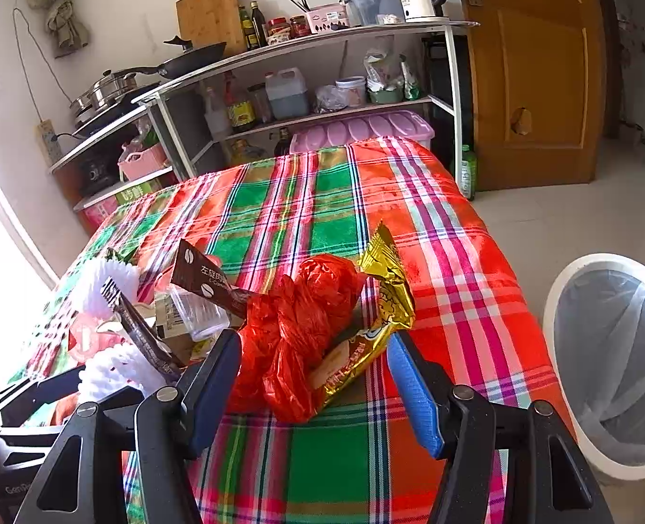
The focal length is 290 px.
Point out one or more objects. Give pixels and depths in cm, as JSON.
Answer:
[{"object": "red plastic bag", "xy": [300, 324], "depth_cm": 14.8}]

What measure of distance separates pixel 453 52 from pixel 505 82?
0.31 meters

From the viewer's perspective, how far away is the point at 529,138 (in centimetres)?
92.5

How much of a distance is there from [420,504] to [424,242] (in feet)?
0.62

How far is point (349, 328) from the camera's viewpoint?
18.4 cm

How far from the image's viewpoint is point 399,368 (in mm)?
100

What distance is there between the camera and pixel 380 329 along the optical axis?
152 millimetres

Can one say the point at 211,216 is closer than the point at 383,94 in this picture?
Yes

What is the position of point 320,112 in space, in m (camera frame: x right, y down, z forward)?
(-0.006, -0.613, 1.095)

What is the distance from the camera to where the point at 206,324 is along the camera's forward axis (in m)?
0.16

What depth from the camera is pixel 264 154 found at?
4.169ft

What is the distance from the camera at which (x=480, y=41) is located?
708 mm

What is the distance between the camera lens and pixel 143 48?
0.94 meters

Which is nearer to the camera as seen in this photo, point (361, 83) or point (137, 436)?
point (137, 436)

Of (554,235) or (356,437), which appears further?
(554,235)

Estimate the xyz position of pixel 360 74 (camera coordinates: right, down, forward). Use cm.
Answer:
(17.7, -83.5, 110.9)

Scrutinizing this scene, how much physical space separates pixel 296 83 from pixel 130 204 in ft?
2.80

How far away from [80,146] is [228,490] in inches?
51.31
